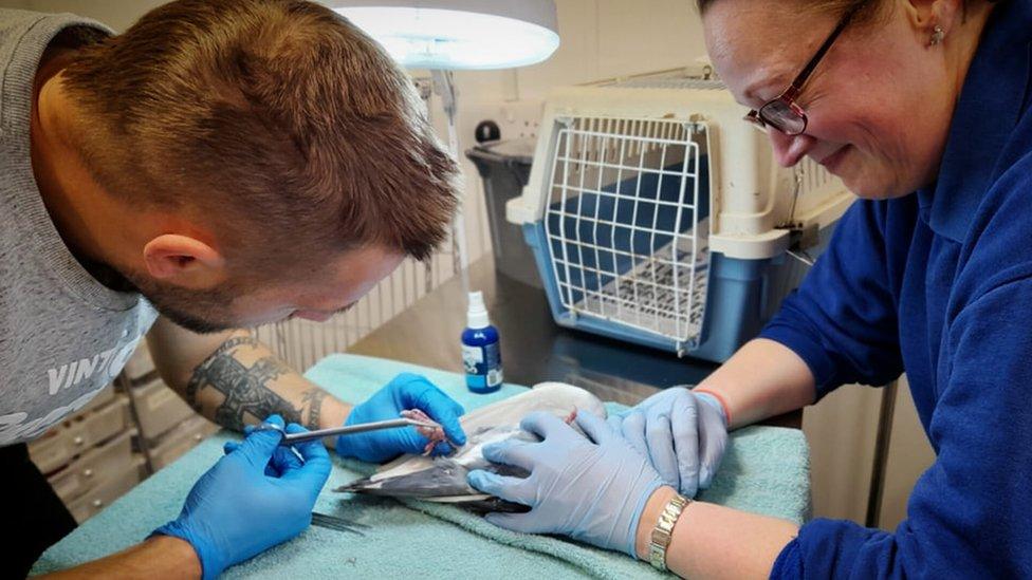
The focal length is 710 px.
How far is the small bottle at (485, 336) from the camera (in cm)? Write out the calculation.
Opposite edges: (475, 290), (485, 394)
True size ≈ 16.9 cm
Apparent size = √((485 − 475)² + (394 − 290)²) = 104 px
Depth = focal length × true size ÷ apparent size = 710 × 16.9 ÷ 104 = 115.4 cm
